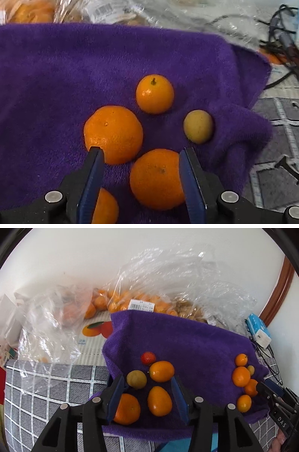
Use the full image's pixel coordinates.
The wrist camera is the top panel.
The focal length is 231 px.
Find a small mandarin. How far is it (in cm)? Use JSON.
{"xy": [155, 93], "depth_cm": 17.6}
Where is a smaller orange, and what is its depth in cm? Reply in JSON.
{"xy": [104, 212], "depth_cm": 12.2}
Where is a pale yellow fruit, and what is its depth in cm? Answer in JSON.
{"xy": [197, 126], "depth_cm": 16.5}
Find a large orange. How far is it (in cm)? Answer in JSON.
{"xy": [159, 178], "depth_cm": 13.1}
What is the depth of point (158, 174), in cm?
13.2
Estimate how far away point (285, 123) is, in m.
0.178
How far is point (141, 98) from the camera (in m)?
0.182
